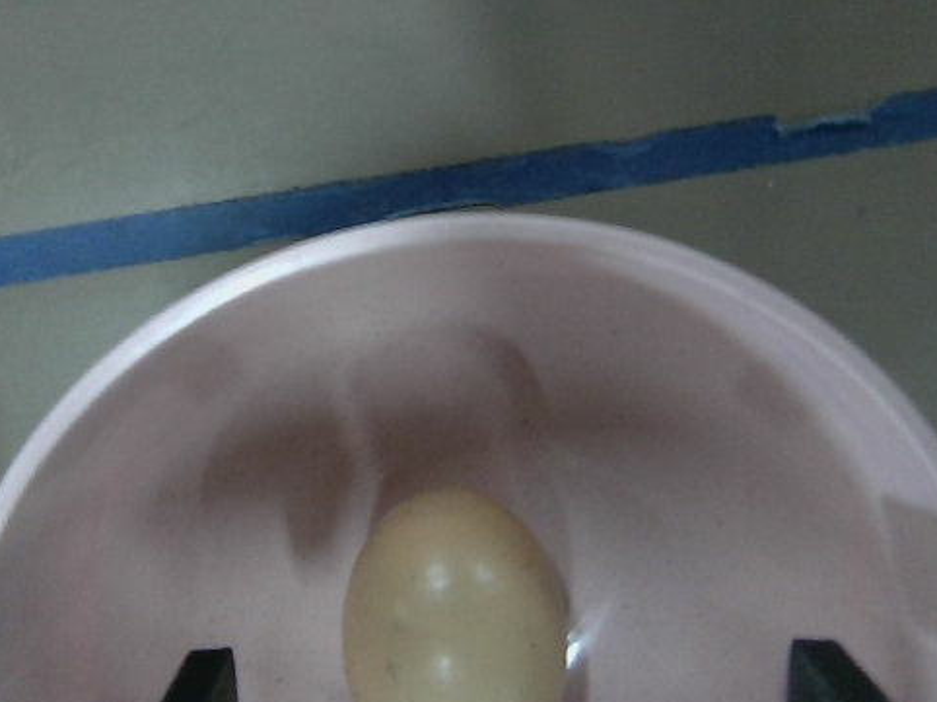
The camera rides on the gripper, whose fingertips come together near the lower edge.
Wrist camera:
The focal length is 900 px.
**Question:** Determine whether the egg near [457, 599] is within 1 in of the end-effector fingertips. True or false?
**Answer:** True.

